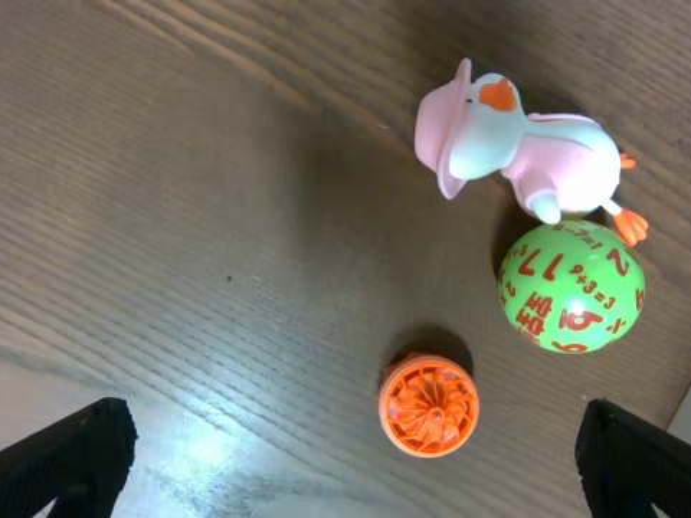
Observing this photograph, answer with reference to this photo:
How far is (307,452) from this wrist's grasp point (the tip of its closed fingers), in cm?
18.1

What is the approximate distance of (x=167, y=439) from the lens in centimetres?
25.4

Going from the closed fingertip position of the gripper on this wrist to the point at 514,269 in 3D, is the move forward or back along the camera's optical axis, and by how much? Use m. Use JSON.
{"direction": "forward", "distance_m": 0.132}

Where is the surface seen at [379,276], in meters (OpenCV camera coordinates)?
(0.019, 0.010, 0.262)

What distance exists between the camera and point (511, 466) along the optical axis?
266 millimetres

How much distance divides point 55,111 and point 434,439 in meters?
0.266

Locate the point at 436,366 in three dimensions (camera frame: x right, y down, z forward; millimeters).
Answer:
(47, 55, 241)

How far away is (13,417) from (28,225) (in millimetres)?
104

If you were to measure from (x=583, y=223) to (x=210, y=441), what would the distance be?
22.3 cm

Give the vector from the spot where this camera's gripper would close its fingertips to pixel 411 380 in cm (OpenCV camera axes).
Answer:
(3.4, 2.8, 14.5)

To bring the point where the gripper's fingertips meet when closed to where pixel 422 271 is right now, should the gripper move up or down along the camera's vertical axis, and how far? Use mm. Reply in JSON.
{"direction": "up", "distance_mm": 27}

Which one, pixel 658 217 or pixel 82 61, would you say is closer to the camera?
pixel 82 61

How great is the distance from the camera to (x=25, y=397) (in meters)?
0.249

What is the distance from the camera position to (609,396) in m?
0.271

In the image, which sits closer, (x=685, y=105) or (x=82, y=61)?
(x=82, y=61)

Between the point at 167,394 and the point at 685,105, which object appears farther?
the point at 685,105

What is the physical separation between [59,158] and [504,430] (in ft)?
0.950

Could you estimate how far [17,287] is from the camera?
249 millimetres

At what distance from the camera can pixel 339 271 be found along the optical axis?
26.1 cm

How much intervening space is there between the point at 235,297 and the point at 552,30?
0.779 feet

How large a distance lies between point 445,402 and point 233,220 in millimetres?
148

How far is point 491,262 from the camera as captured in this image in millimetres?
266

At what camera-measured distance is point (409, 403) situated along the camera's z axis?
0.239 m

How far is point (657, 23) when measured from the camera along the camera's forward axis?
27.4cm

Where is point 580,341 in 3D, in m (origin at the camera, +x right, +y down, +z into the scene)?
(0.108, 0.038, 0.213)
